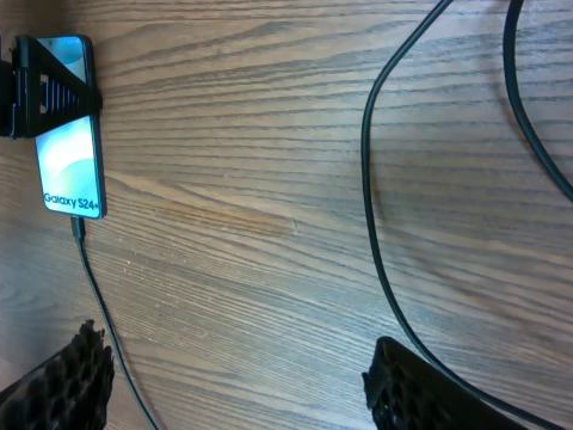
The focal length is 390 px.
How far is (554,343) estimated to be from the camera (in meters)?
0.244

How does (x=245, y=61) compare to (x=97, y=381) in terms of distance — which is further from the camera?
(x=245, y=61)

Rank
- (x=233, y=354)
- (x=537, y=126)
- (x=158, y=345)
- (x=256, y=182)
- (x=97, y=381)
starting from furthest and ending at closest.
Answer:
1. (x=158, y=345)
2. (x=233, y=354)
3. (x=256, y=182)
4. (x=537, y=126)
5. (x=97, y=381)

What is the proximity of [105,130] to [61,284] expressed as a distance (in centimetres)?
18.7

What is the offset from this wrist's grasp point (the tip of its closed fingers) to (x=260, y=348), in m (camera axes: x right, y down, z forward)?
(-0.012, 0.076, 0.227)

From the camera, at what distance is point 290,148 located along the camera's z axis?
0.267 m

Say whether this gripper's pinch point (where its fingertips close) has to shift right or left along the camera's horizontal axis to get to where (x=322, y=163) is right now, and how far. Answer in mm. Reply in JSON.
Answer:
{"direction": "right", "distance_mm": 34}

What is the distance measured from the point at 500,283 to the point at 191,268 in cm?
22.3

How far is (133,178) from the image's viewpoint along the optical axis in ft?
1.057

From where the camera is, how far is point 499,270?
0.800 ft

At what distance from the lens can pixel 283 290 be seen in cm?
29.9

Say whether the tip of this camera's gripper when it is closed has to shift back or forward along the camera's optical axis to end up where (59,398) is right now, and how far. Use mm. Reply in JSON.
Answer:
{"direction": "back", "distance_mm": 32}

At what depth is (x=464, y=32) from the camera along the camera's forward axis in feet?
0.714

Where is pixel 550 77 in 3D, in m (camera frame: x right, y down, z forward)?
(0.134, -0.071, 0.211)

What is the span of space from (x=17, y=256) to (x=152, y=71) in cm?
28.3

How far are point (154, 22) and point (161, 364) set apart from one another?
0.306 m

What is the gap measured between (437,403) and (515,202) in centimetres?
19.7

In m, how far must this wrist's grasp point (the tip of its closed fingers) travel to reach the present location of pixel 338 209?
0.183

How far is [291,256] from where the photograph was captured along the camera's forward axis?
0.948 ft

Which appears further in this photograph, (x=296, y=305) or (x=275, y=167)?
(x=296, y=305)

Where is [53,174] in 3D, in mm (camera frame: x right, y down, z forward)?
(-220, -38, 344)

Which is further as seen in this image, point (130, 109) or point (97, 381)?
point (130, 109)

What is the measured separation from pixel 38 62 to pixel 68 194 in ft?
0.449

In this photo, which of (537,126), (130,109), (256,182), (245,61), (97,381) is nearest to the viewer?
(97,381)

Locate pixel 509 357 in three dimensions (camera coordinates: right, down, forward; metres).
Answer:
(0.138, 0.089, 0.255)

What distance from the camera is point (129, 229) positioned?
0.338 meters

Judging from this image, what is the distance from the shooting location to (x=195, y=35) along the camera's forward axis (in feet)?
0.883
